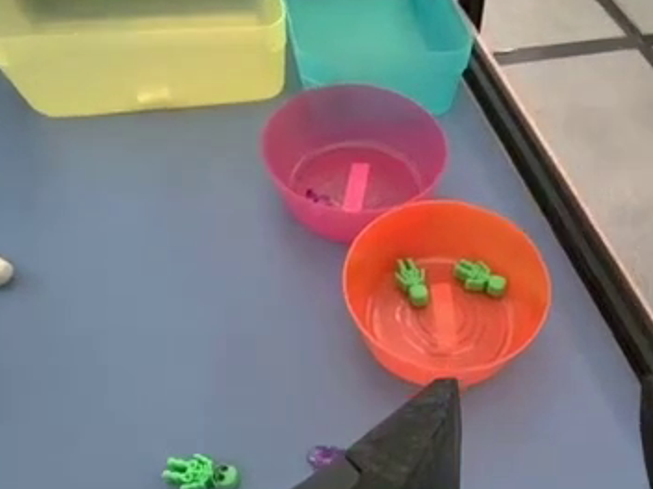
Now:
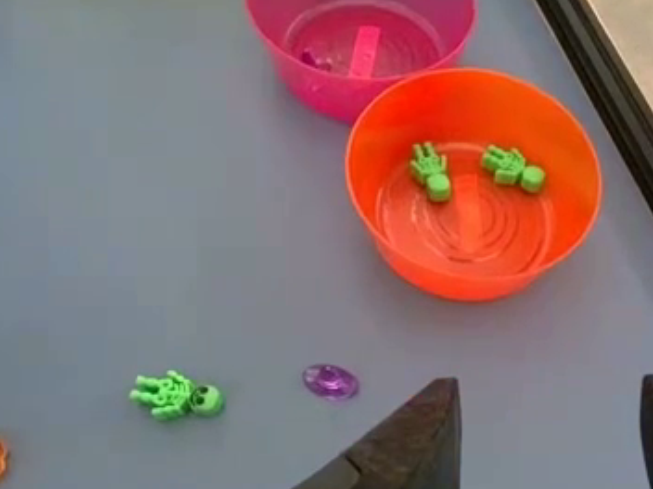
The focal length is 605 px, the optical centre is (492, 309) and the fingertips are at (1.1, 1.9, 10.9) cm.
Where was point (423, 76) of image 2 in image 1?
[406, 207]
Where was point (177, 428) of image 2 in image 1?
out of view
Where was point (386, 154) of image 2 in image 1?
[375, 268]
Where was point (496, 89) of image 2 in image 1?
[465, 216]
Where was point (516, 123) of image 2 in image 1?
[482, 241]
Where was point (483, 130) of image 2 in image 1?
[455, 248]
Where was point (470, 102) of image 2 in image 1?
[444, 226]
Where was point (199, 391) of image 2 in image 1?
[220, 470]
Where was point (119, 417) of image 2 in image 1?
out of view
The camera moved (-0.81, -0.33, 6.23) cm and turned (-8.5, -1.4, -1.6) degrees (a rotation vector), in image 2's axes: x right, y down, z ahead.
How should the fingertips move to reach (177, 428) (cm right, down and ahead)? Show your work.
Same point in image 1: out of view, so can't triangulate
Estimated depth ≈ 25.2 cm
Right of the camera = (x - centre x) * depth / focal length = (177 - 492) * 25.2 / 605 = -13.1 cm
Down from the camera = (y - centre y) * depth / focal length = (428 - 309) * 25.2 / 605 = 5.0 cm
Offset = (right, down, depth) - fingertips = (-13.1, 5.0, 25.2) - (1.1, 1.9, 10.9) = (-14.2, 3.1, 14.3) cm
Between the fingers? no
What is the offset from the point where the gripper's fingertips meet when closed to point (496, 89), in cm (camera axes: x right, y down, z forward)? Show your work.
Same point in image 1: (465, 216)
Lens distortion: small
Corrected for the turn = (465, 216) rotated by (8.5, 1.4, 1.6) degrees = (483, 121)
Shift in y = 121 - 89 = 32 px
Pixels from centre = 121 - 309 = -188 px
Depth = (focal length * move down - pixels from centre * move ahead) / shift = (605 * (-0.33) - (-188) * 6.23) / 32 = (-199.65 - (-1171.24)) / 32 = 971.59 / 32 = 30.4 cm
Right of the camera = (x - centre x) * depth / focal length = (496 - 492) * 30.4 / 605 = 0.2 cm
Down from the camera = (y - centre y) * depth / focal length = (89 - 309) * 30.4 / 605 = -11.1 cm
Offset = (right, down, depth) - fingertips = (0.2, -11.1, 30.4) - (1.1, 1.9, 10.9) = (-0.9, -13.0, 19.5) cm
Between the fingers? no
